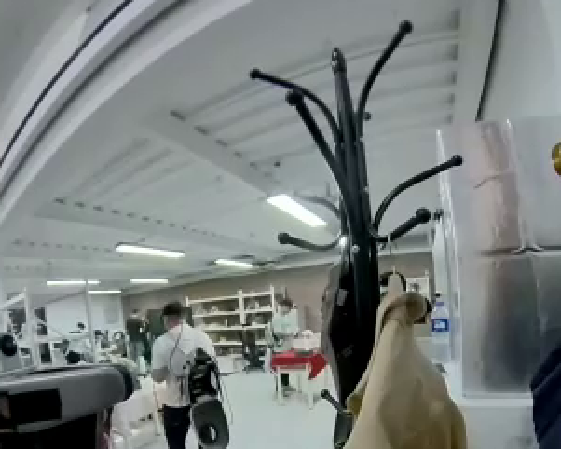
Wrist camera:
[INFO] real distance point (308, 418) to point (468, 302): 3.14 m
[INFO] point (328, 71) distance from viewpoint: 1.75 m
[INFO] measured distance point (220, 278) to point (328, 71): 3.94 m
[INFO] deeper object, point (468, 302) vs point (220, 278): point (220, 278)
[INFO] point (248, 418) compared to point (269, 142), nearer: point (269, 142)
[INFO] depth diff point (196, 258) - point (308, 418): 1.71 m
